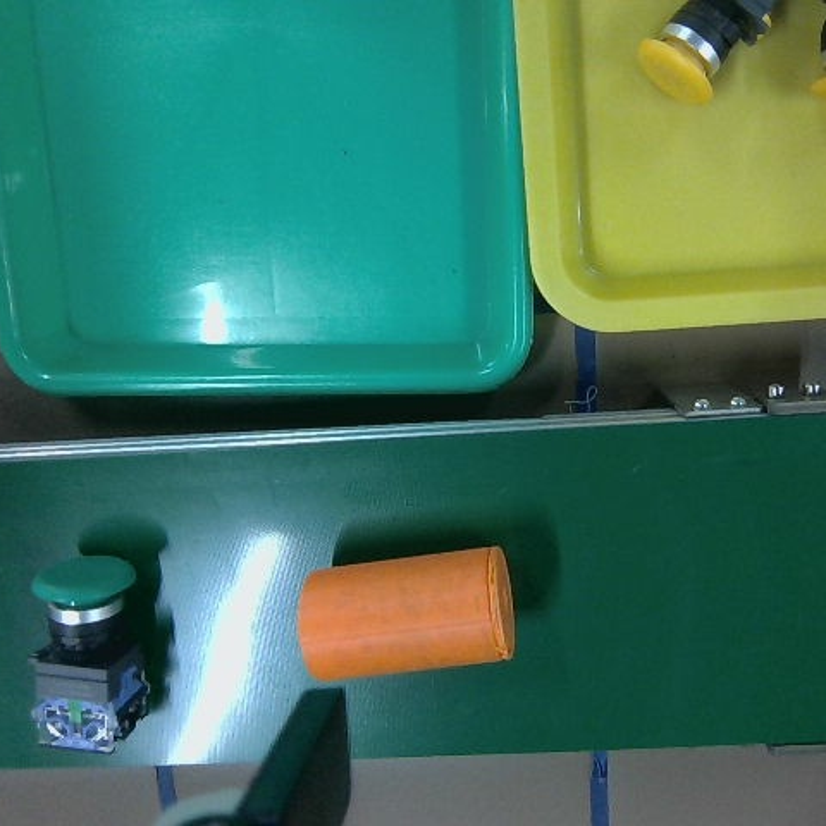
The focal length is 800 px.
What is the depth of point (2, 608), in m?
0.35
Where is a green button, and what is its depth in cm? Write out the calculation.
Location: (81, 584)
Edge pixels: (33, 582), (133, 582)
Size in pixels = 133 − 33 = 100 px
Actual size ≈ 4.1 cm
Distance from the camera = focal length × actual size / size in pixels = 800 × 4.1 / 100 = 32.8 cm
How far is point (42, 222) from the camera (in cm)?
38.0
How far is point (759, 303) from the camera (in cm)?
35.6
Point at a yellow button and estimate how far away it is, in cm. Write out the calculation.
Location: (666, 64)
Edge pixels: (638, 50), (711, 94)
Size in pixels = √((711 − 638)² + (94 − 50)²) = 85 px
Actual size ≈ 3.6 cm
Distance from the camera = focal length × actual size / size in pixels = 800 × 3.6 / 85 = 33.9 cm
